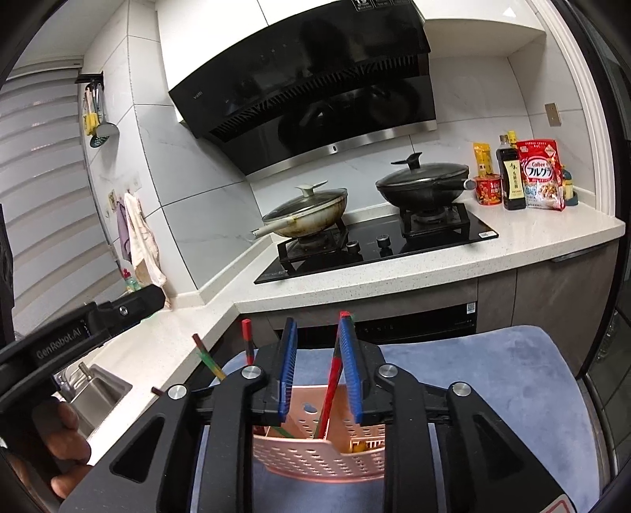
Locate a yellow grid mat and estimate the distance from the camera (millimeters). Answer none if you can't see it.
none

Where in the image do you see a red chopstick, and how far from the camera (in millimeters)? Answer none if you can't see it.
[332, 378], 195 millimeters

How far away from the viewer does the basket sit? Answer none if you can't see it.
About 180 millimeters from the camera.

